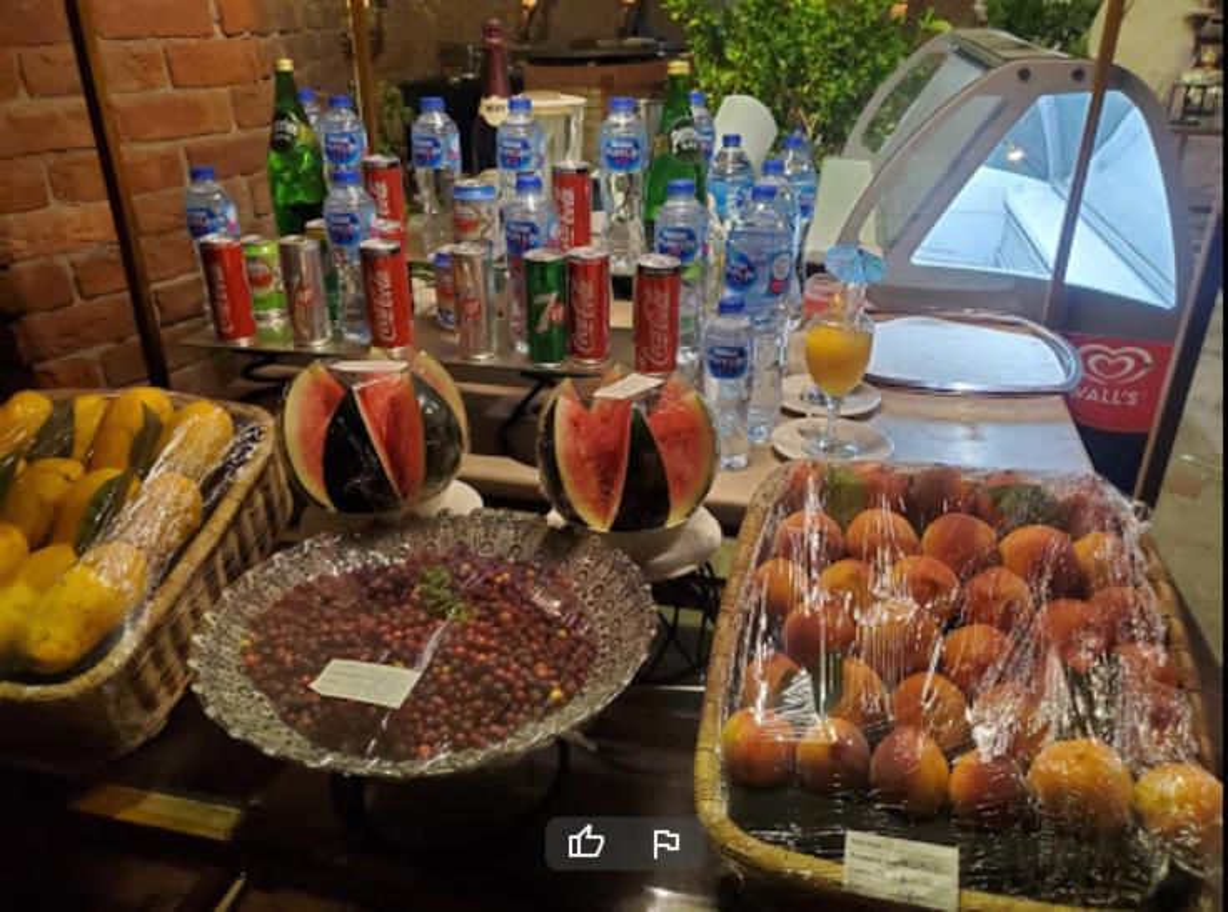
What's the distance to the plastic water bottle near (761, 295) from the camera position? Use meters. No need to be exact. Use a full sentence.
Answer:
The photo places the plastic water bottle near (761, 295) at a depth of 1.5 m.
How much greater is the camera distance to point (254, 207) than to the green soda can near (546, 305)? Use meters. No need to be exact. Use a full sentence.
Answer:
Along the optical axis, point (254, 207) is offset behind the green soda can near (546, 305) by 0.6 m.
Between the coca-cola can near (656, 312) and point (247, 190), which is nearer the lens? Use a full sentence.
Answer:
Between point (247, 190) and the coca-cola can near (656, 312), the one closer to the camera is the coca-cola can near (656, 312).
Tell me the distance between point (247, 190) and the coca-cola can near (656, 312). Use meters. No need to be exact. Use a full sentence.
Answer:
The distance of point (247, 190) from the coca-cola can near (656, 312) is about 0.9 m.
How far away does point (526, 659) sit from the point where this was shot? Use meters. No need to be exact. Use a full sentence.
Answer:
The distance from the camera to point (526, 659) is 1.1 m.
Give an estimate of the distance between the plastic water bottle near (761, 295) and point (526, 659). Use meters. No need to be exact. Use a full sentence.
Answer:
The estimated distance from point (526, 659) to the plastic water bottle near (761, 295) is 0.6 m.
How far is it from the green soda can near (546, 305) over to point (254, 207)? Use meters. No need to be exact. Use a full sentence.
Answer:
From the green soda can near (546, 305) to point (254, 207) it is 0.8 m.
